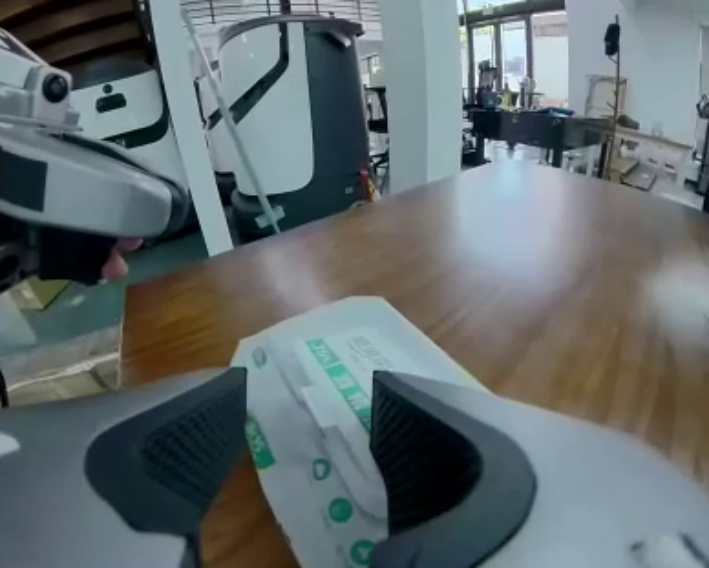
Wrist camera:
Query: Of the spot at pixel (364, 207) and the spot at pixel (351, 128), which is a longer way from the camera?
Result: spot at pixel (351, 128)
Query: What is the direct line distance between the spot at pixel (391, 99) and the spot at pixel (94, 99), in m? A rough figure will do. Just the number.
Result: 1.46
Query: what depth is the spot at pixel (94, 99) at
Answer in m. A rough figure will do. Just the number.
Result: 0.79
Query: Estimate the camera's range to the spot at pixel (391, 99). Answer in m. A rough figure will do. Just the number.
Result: 0.98
